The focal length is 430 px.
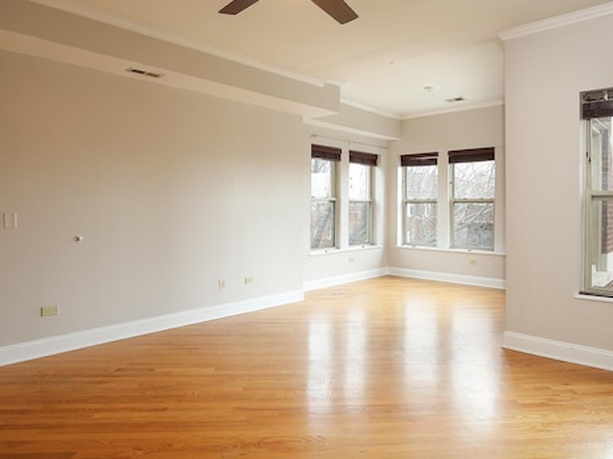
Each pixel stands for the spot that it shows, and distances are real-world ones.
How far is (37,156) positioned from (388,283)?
202 inches

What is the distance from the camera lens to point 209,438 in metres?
2.47

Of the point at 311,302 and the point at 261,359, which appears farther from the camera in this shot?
the point at 311,302

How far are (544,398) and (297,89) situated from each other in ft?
12.9

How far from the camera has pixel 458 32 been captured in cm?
362

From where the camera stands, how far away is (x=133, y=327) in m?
4.40

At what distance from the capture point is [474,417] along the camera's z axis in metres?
2.59

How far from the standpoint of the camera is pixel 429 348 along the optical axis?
12.6 ft

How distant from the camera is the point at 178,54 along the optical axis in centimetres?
398

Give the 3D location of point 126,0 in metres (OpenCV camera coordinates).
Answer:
(-1.37, -1.76, 3.30)

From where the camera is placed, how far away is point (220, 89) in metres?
4.54

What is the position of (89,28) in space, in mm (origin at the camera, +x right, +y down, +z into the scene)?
(-1733, -1620, 3486)

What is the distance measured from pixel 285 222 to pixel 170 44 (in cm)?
261

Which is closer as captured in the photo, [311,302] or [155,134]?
[155,134]

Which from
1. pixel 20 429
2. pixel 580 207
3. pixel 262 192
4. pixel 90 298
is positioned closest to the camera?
pixel 20 429

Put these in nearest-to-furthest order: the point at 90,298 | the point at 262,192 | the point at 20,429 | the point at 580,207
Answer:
the point at 20,429
the point at 580,207
the point at 90,298
the point at 262,192

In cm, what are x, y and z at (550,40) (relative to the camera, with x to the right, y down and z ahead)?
(206, -160, 338)

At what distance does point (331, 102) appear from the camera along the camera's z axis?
17.6 ft

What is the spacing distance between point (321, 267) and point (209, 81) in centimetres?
344

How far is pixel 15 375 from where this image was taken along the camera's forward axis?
346 cm

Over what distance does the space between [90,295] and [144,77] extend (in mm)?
2123

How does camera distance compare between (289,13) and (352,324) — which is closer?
(289,13)

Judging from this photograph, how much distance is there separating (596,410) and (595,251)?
134 cm
